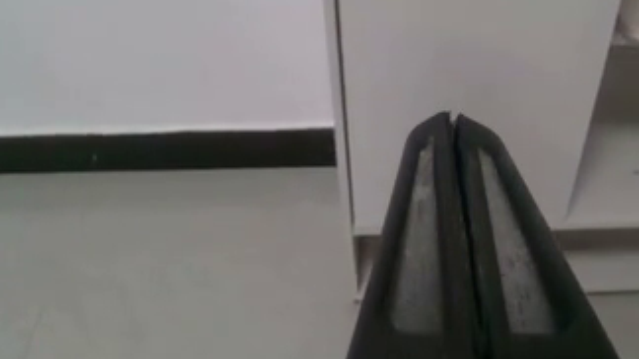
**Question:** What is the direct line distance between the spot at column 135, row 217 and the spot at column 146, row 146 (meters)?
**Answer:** 0.108 m.

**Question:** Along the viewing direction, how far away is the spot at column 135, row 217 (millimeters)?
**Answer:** 984 mm.

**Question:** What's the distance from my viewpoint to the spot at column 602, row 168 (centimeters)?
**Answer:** 78.1 cm.

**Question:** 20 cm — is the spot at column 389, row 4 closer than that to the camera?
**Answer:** No.

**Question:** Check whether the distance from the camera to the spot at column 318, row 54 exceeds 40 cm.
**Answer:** Yes.

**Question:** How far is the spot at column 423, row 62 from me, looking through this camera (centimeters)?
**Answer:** 56.9 cm.

